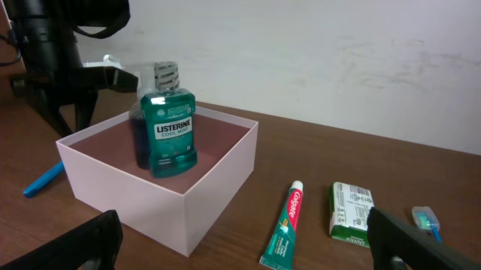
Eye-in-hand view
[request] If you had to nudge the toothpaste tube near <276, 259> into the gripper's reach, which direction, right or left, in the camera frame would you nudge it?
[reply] Left.
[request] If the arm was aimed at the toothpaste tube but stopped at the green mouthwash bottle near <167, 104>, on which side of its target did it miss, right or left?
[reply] Left.
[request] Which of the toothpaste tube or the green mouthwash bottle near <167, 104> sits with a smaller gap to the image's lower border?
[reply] The toothpaste tube.
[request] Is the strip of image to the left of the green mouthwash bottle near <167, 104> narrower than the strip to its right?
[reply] Yes.
